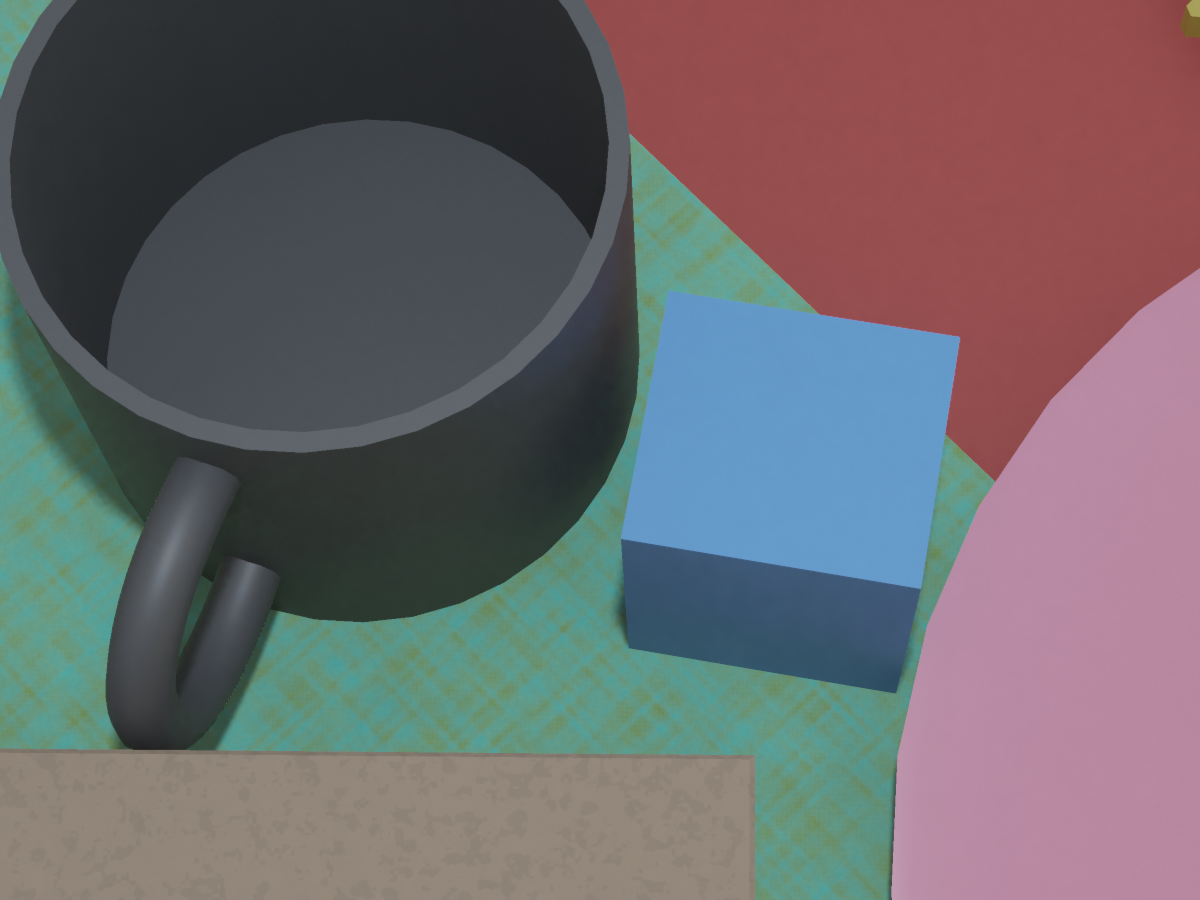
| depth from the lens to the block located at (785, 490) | 42.8 centimeters |
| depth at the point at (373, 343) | 49.3 centimeters |
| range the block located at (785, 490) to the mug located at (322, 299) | 10.4 centimeters |
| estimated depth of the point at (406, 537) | 44.5 centimeters |
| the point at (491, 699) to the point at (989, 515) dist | 8.4 centimeters |
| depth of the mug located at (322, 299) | 49.6 centimeters |
